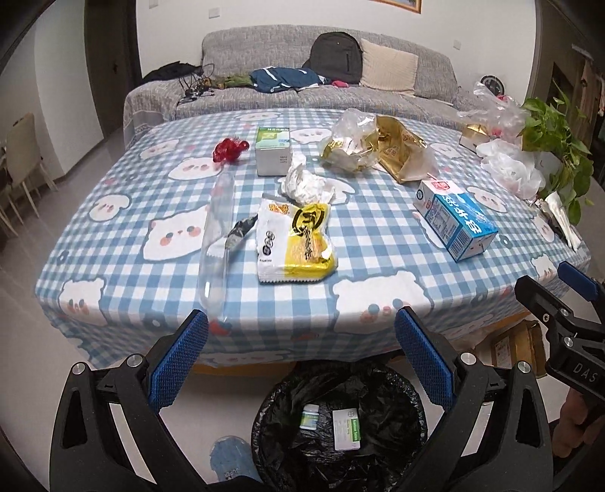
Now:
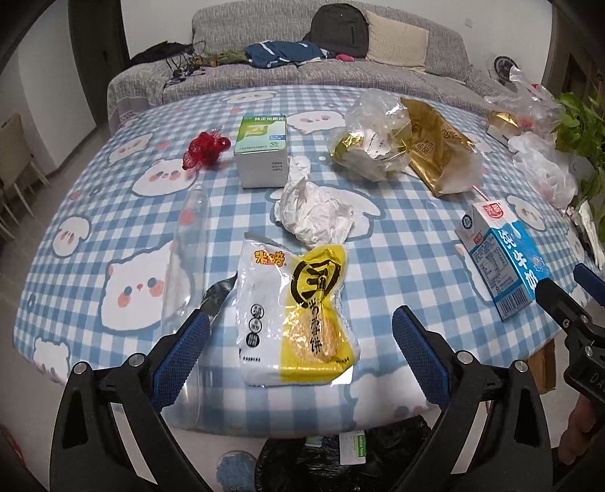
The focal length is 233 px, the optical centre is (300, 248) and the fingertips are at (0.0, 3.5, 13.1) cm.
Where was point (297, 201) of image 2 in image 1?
[296, 178]
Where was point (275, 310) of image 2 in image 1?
[282, 236]
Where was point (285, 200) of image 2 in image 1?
[289, 177]
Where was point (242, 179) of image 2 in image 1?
[258, 169]
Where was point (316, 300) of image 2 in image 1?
[308, 229]
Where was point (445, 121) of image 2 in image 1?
[405, 128]
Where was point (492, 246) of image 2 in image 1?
[438, 207]
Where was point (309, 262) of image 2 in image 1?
[304, 211]
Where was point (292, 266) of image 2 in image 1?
[293, 213]
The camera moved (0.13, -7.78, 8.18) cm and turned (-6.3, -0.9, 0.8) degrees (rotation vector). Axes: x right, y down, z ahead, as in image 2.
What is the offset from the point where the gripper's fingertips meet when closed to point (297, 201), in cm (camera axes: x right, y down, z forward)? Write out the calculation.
In image 1: (296, 178)
Lens distortion: small
Without the rotation = (296, 178) rotated by (6.3, 0.9, -0.8) degrees = (298, 149)
Shift in y = 149 - 201 = -52 px
Pixels from centre = 149 - 248 = -99 px
Depth = (focal length × move down - pixels from centre × move ahead) / shift = (233 × (-7.78) - (-99) × 8.18) / (-52) = (-1812.74 - (-809.82)) / (-52) = -1002.92 / (-52) = 19.3 cm
Right of the camera = (x - centre x) × depth / focal length = (297 - 300) × 19.3 / 233 = -0.2 cm
Down from the camera = (y - centre y) × depth / focal length = (201 - 248) × 19.3 / 233 = -3.9 cm
Offset = (right, down, depth) - fingertips = (-0.2, -3.9, 19.3) - (0.0, 3.5, 13.1) = (-0.2, -7.4, 6.2) cm
Is that point where the fingertips would close? no
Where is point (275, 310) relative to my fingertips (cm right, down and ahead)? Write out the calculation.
In image 1: (282, 236)
Lens distortion: small
Without the rotation = (282, 236) rotated by (6.3, 0.9, -0.8) degrees = (285, 210)
Shift in y = 210 - 310 = -100 px
Pixels from centre = 210 - 248 = -38 px
Depth = (focal length × move down - pixels from centre × move ahead) / shift = (233 × (-7.78) - (-38) × 8.18) / (-100) = (-1812.74 - (-310.84)) / (-100) = -1501.9 / (-100) = 15.0 cm
Right of the camera = (x - centre x) × depth / focal length = (275 - 300) × 15.0 / 233 = -1.6 cm
Down from the camera = (y - centre y) × depth / focal length = (310 - 248) × 15.0 / 233 = 4.0 cm
Offset = (right, down, depth) - fingertips = (-1.6, 4.0, 15.0) - (0.0, 3.5, 13.1) = (-1.6, 0.5, 1.9) cm
Is that point where the fingertips would close? no
